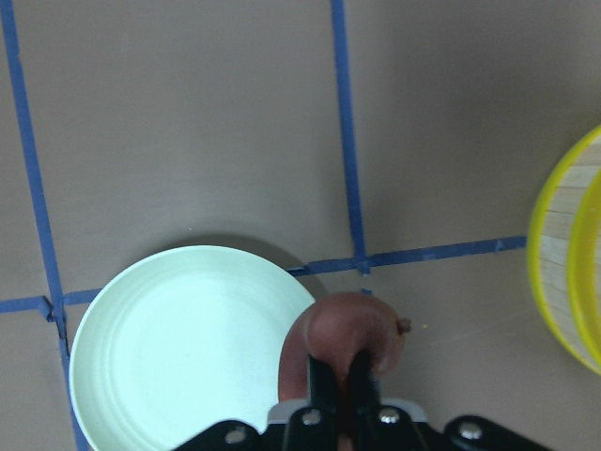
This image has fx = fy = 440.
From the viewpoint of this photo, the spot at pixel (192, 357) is 14 in away.
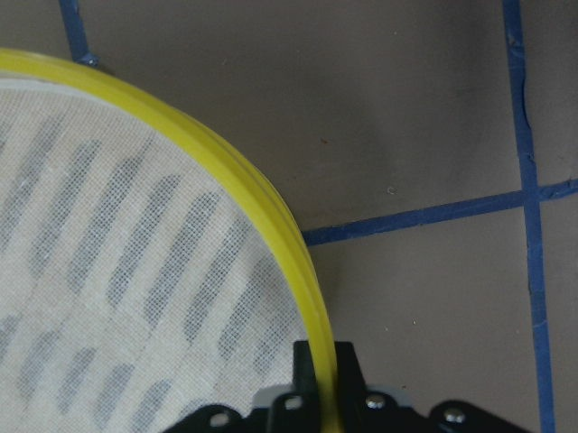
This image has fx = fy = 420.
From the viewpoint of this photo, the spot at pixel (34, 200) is 6 in away.
